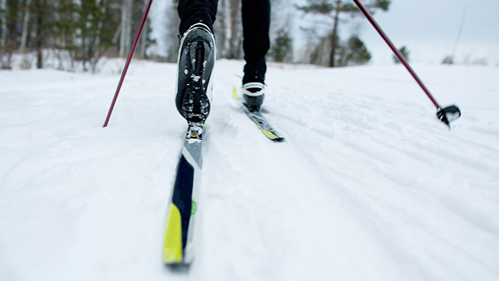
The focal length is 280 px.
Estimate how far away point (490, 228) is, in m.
0.542
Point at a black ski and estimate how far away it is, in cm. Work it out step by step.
Position in the image: (184, 200)
Edges: (175, 263), (196, 123)
Apparent size = sqrt((196 - 175)**2 + (263 - 123)**2) = 142 px
Physical size ~ 30.0 cm
Depth = focal length * physical size / apparent size = 280 * 30.0 / 142 = 59.2 cm
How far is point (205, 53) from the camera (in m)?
0.874
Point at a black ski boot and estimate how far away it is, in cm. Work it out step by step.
Position in the image: (195, 73)
Edges: (192, 125), (199, 23)
Apparent size = sqrt((199 - 192)**2 + (125 - 23)**2) = 102 px
Physical size ~ 32.2 cm
Depth = focal length * physical size / apparent size = 280 * 32.2 / 102 = 88.4 cm
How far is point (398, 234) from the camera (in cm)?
53.3
